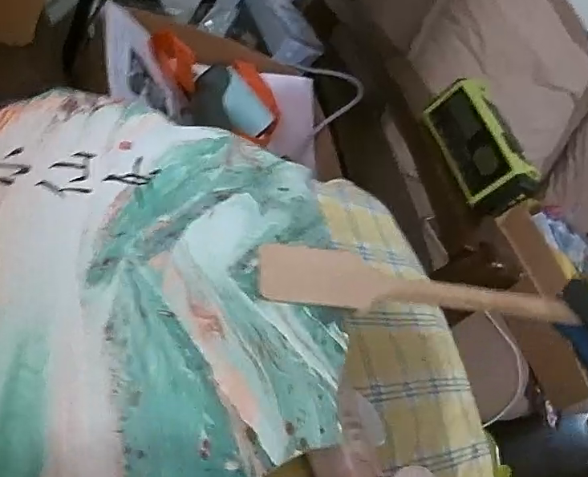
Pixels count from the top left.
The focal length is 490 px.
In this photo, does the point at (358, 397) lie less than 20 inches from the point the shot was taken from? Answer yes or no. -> yes
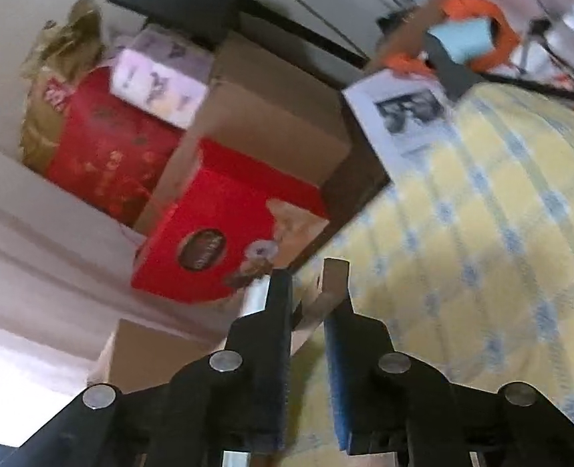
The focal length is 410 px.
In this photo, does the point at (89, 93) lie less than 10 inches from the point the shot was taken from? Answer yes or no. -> no
